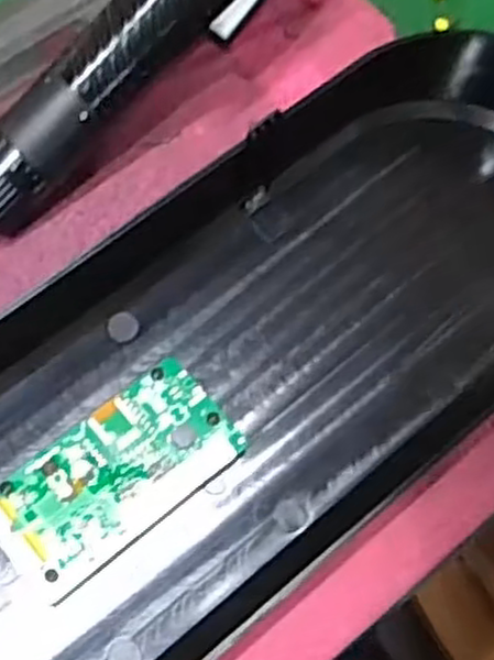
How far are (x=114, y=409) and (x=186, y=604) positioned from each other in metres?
0.08

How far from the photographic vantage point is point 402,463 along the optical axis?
1.035ft

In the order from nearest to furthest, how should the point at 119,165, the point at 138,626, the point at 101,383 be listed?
the point at 138,626 < the point at 101,383 < the point at 119,165

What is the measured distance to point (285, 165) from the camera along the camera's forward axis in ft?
1.21

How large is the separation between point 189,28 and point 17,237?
110 millimetres

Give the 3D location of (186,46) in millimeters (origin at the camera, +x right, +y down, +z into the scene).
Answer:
(-25, -112, 341)

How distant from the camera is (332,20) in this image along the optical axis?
41.4cm

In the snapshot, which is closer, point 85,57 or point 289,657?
point 289,657

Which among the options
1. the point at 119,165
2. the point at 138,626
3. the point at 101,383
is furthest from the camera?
the point at 119,165

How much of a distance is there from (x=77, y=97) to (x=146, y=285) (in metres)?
0.08

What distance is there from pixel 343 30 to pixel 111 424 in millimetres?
225

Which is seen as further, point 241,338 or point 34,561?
point 241,338

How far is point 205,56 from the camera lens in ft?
1.32

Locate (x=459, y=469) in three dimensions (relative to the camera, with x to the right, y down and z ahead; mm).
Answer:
(82, 54, 323)

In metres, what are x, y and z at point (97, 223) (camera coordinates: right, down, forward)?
(-0.065, -0.045, 0.360)

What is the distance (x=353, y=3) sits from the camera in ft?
1.37

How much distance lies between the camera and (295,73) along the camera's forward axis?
39.8 centimetres

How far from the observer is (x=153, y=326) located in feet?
1.11

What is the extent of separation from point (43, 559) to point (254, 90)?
0.23 meters

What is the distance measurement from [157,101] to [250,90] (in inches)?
1.70

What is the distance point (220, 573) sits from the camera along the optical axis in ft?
0.97

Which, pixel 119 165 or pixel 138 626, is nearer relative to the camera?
pixel 138 626

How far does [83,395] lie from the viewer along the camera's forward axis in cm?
32.2
